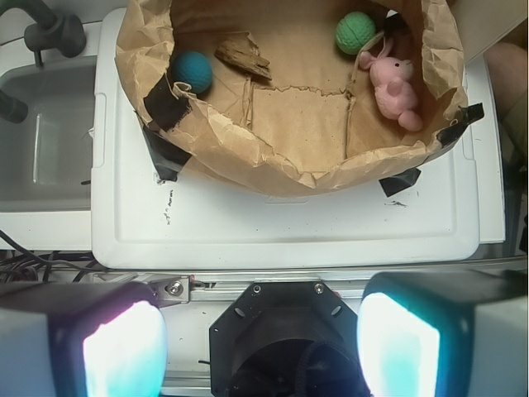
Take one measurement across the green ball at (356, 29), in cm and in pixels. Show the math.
Physical size ~ 3.8 cm
Endpoints: (339, 47), (368, 17)
Size in pixels = sqrt((368 - 339)**2 + (47 - 17)**2) = 42 px
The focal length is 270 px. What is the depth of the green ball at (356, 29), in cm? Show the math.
Distance from the camera = focal length * physical size / size in pixels = 270 * 3.8 / 42 = 24.4 cm
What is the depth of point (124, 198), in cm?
29.1
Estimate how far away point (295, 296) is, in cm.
26.0
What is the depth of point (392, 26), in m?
0.272
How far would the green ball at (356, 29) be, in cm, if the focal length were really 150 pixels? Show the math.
Distance from the camera = focal length * physical size / size in pixels = 150 * 3.8 / 42 = 13.6 cm
